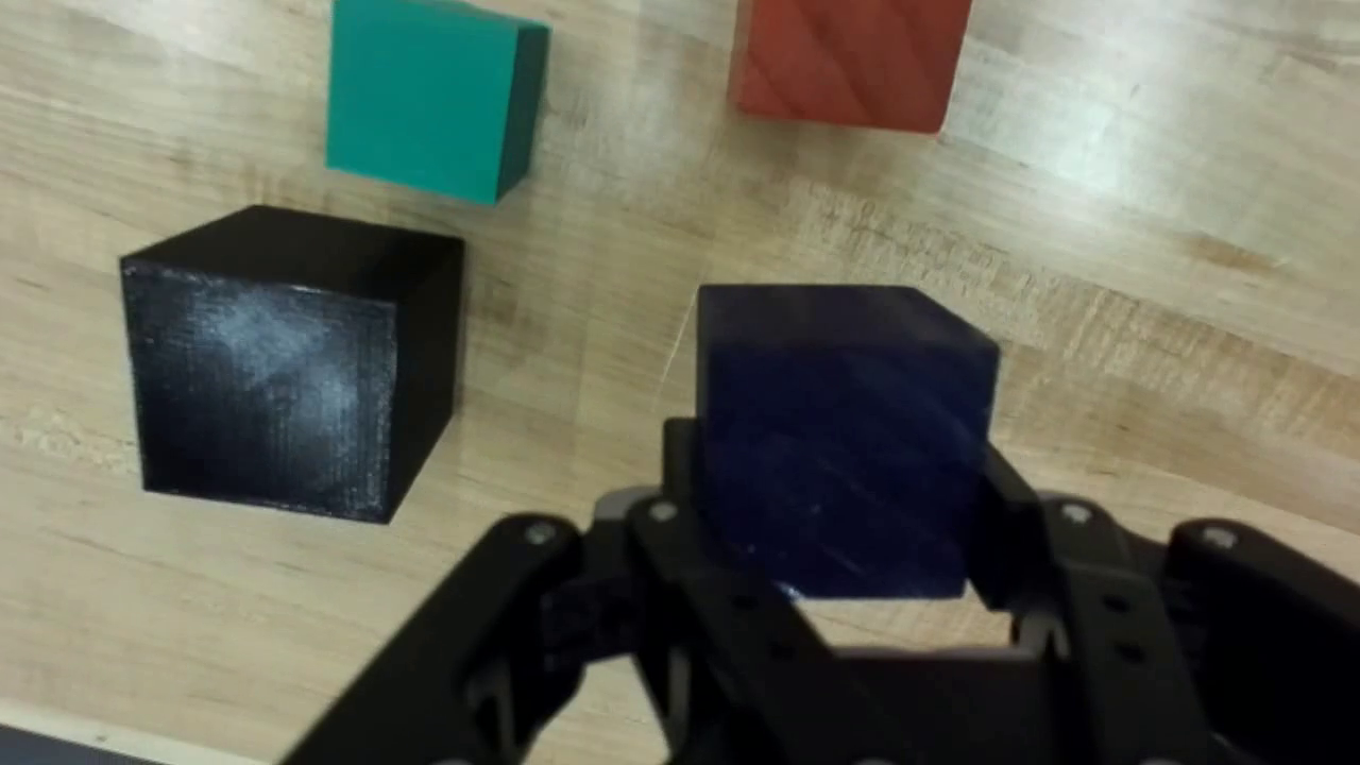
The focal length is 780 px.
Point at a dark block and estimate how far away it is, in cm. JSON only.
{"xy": [290, 304], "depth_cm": 18.9}
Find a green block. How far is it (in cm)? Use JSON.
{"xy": [437, 60], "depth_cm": 18.7}
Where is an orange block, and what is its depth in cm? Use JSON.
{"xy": [847, 62], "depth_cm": 18.0}
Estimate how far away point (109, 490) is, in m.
0.292
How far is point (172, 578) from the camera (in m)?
0.309
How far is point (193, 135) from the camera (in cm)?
23.9
